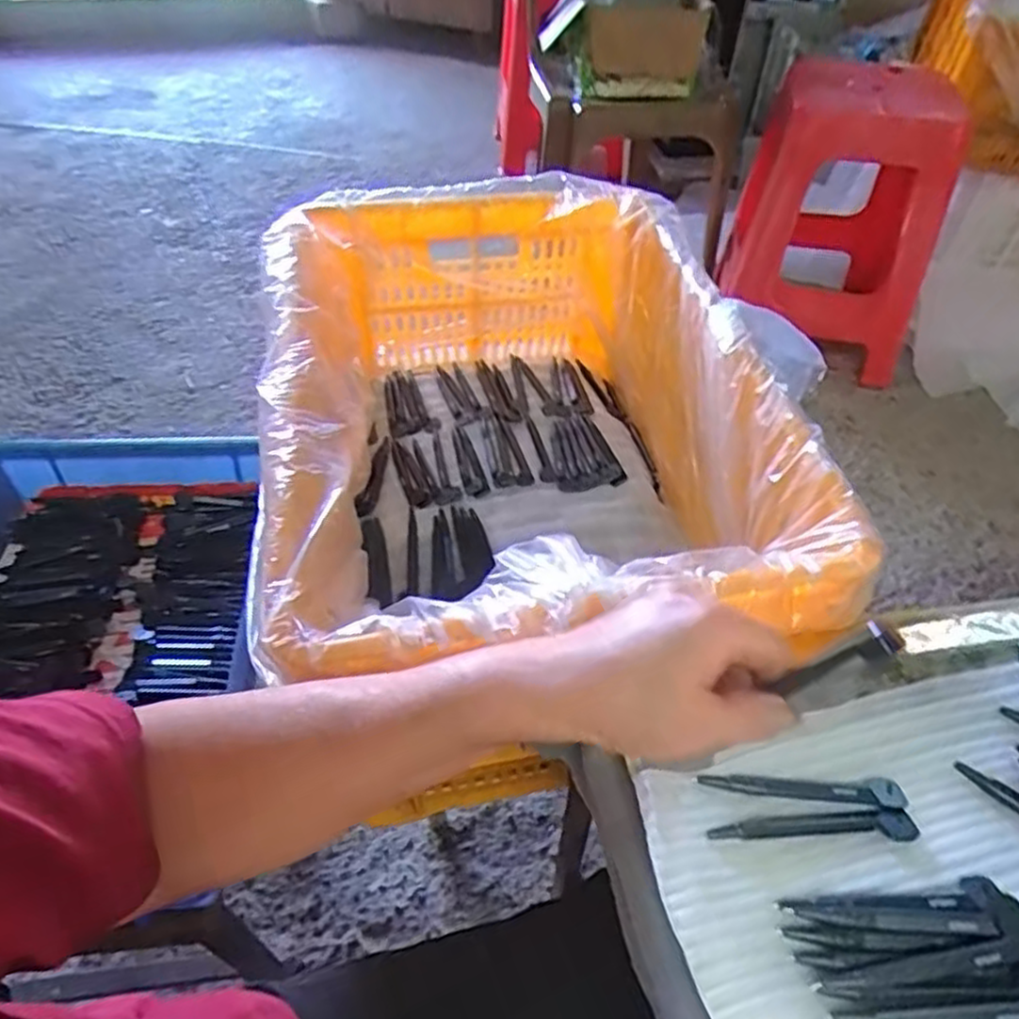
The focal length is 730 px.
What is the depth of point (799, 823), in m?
0.338
